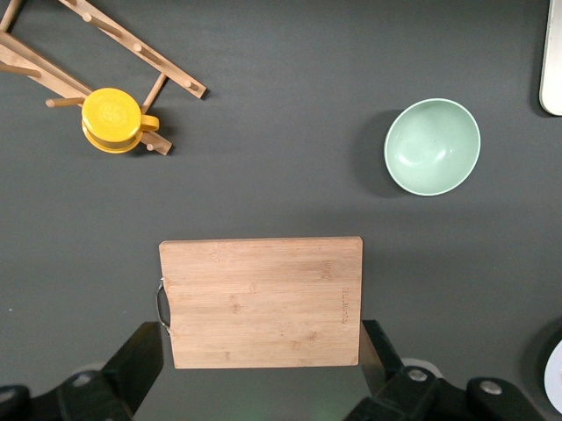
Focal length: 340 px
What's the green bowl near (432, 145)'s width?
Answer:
0.131 metres or so.
